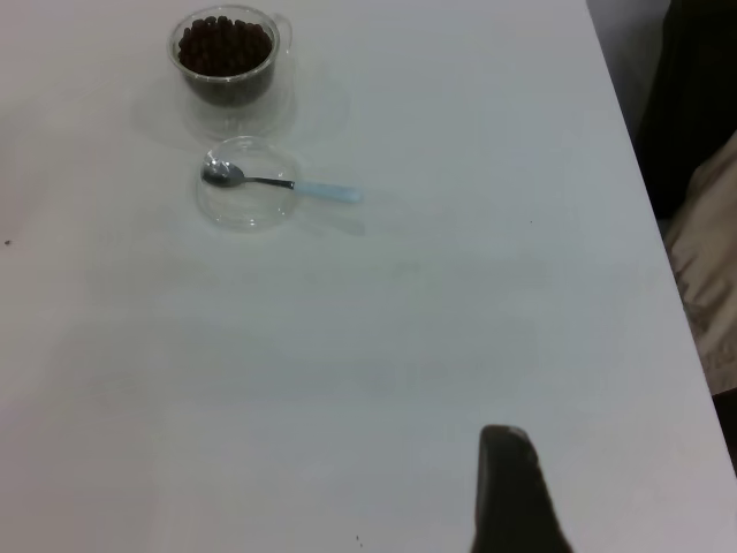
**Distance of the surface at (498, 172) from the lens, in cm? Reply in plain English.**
I'd say 58.7 centimeters.

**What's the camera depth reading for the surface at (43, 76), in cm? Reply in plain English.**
I'd say 62.8 centimeters.

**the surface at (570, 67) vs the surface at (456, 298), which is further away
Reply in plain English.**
Probably the surface at (570, 67).

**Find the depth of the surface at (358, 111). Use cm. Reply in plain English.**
It's about 61.8 centimeters away.

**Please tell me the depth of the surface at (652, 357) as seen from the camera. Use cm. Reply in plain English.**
Maybe 50.5 centimeters.

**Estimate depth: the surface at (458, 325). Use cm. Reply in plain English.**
Roughly 51.4 centimeters.

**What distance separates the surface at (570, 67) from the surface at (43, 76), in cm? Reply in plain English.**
Around 47.6 centimeters.

